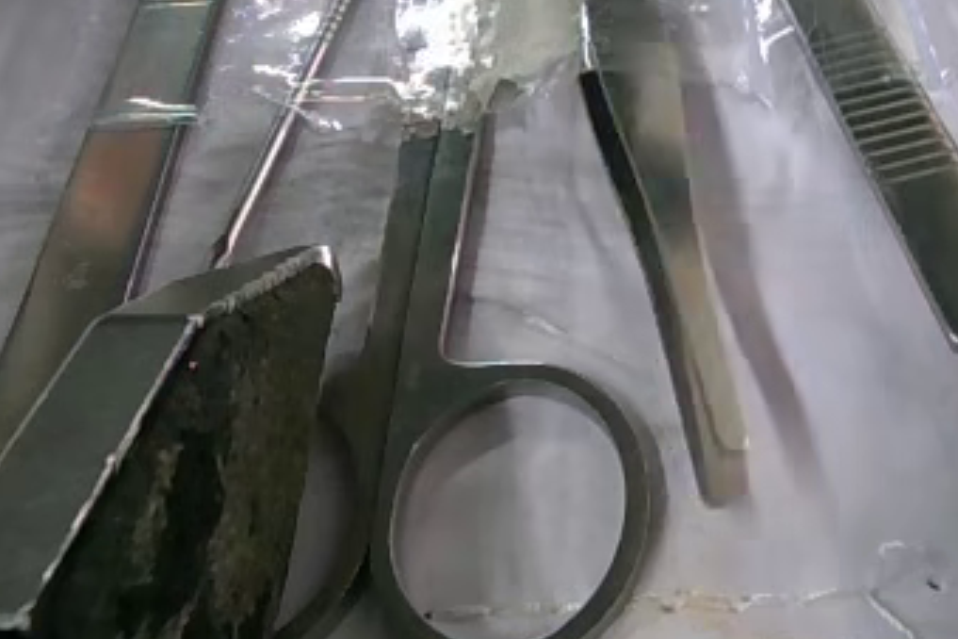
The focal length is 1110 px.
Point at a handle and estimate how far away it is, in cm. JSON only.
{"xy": [459, 391], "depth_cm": 9.9}
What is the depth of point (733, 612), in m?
0.086
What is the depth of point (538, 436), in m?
0.099
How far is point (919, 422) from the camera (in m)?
0.096
